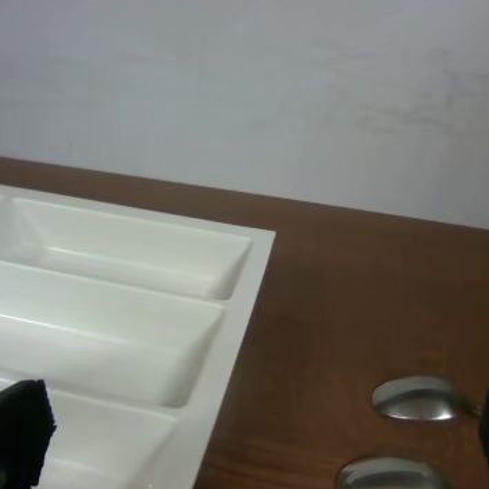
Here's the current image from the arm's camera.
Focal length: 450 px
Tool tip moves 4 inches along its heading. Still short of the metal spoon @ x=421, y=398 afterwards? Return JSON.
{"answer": true}
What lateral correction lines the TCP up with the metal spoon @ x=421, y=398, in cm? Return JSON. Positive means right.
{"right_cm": 12}
